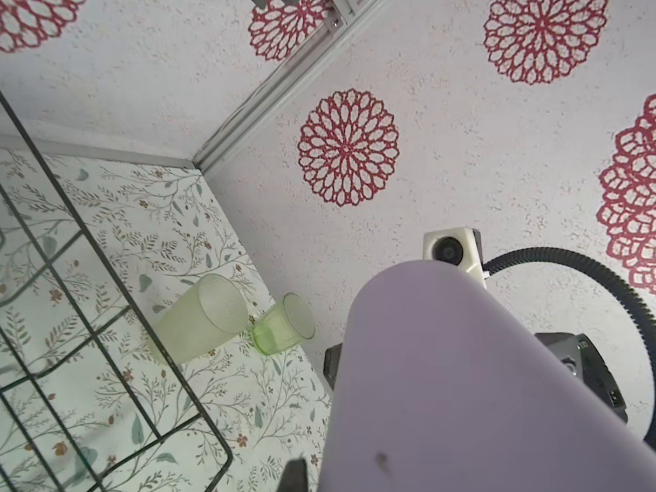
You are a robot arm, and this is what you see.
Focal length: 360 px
Which side of the image centre has room free of the frosted tumbler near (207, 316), right or left?
Answer: Right.
Which of the image's two halves, right or left, should you print if you want the frosted tumbler in the print?
Answer: Left.
